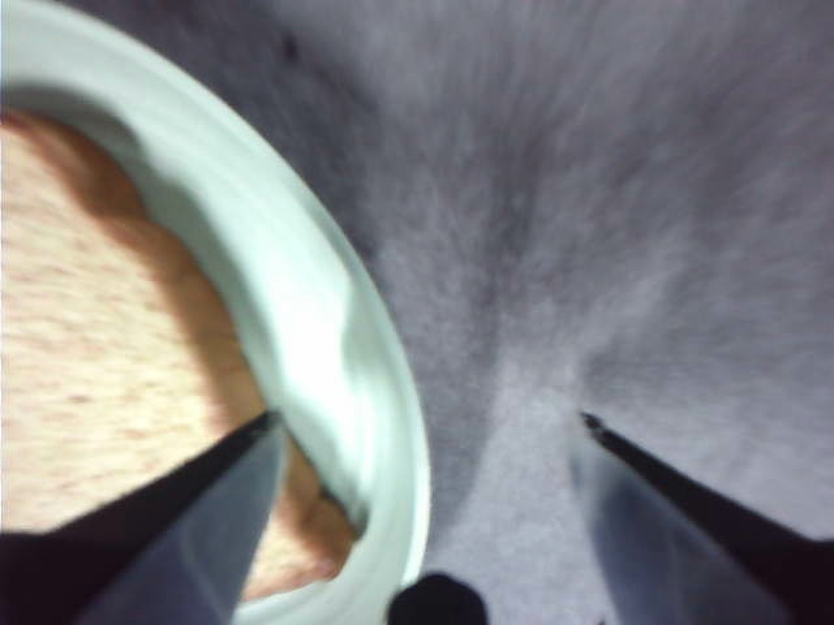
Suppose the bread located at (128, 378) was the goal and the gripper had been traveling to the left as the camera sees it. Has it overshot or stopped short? Stopped short.
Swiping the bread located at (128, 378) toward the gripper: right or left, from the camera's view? Right.
